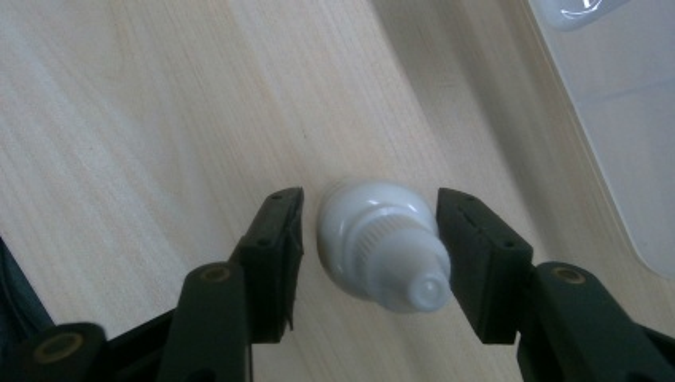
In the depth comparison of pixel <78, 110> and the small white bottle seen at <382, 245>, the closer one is the small white bottle seen at <382, 245>.
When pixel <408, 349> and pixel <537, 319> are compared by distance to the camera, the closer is pixel <537, 319>.
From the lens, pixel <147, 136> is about 12.2 cm away.
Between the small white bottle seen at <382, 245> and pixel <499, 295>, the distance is 2.7 cm.
